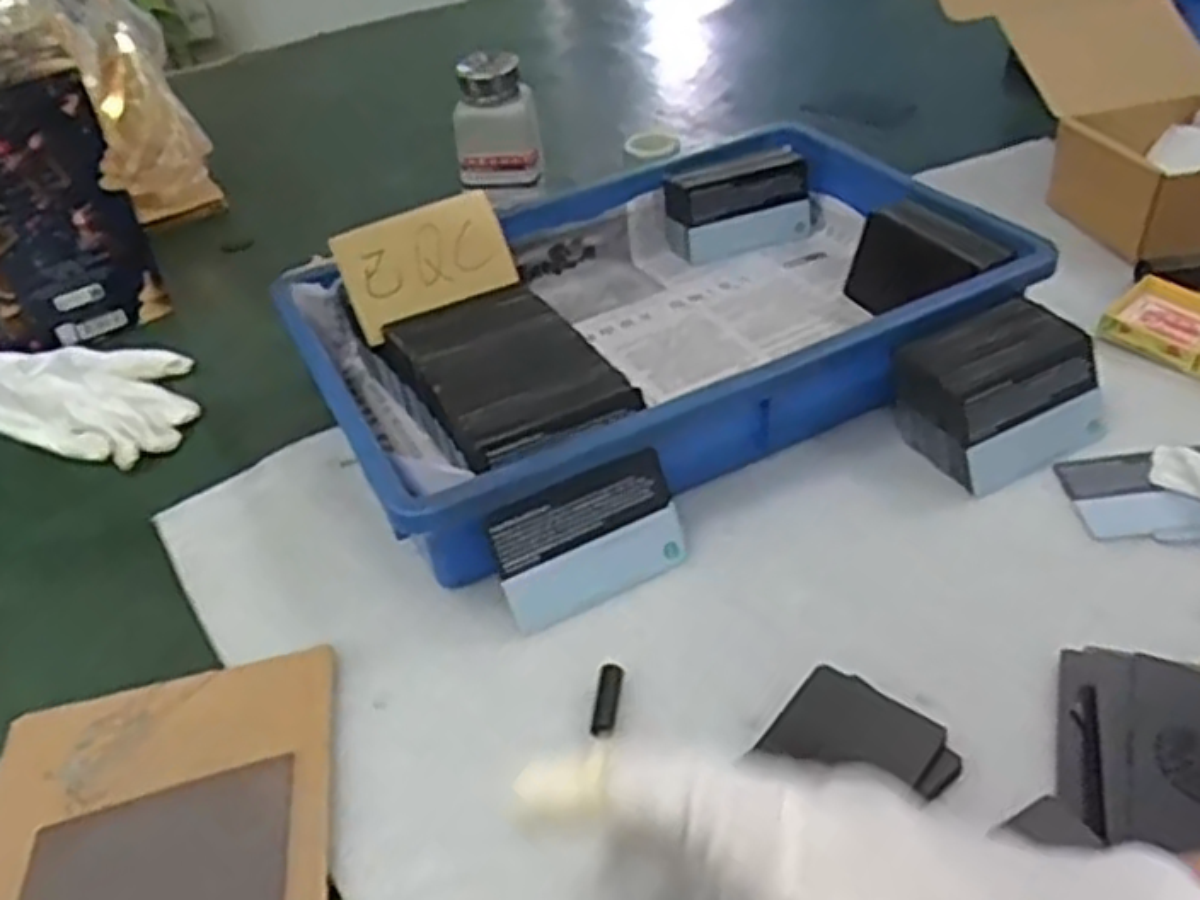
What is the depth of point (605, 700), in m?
0.41
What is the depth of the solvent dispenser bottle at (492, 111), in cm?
69.8
